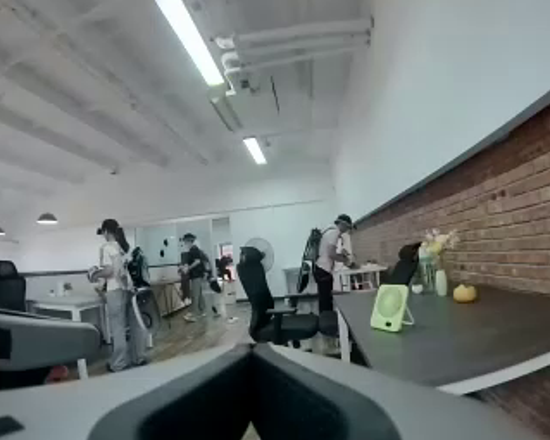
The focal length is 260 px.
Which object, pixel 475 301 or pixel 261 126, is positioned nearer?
pixel 475 301

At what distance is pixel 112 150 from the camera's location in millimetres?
4978

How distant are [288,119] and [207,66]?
2.054 m

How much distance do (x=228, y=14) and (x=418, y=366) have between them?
2.897 m

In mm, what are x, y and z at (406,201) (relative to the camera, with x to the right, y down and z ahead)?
(1199, -173, 2267)

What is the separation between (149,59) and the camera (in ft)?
8.691

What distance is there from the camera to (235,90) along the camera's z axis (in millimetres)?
2619

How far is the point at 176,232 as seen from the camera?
17.637ft

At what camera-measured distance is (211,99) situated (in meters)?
2.777

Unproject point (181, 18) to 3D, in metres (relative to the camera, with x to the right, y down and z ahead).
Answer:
(-0.716, -1.607, 1.693)

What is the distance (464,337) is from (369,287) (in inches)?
102.89

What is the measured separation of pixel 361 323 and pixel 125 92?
12.544ft

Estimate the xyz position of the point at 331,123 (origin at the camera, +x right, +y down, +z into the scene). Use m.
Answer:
(1.000, -1.677, 4.366)

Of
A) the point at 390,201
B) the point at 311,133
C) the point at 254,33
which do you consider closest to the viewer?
the point at 254,33

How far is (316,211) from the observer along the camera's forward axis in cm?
559.8

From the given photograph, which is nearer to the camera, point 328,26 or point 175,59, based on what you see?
point 328,26

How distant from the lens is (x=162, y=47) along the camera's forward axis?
2.490 m

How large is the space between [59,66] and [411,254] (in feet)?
14.383

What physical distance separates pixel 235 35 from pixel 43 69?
269.4 centimetres

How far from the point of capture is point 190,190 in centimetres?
549.0

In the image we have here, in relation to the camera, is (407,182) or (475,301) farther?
(407,182)

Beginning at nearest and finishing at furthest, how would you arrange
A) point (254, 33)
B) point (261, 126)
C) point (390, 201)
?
point (254, 33)
point (390, 201)
point (261, 126)

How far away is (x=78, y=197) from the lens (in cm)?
519.9
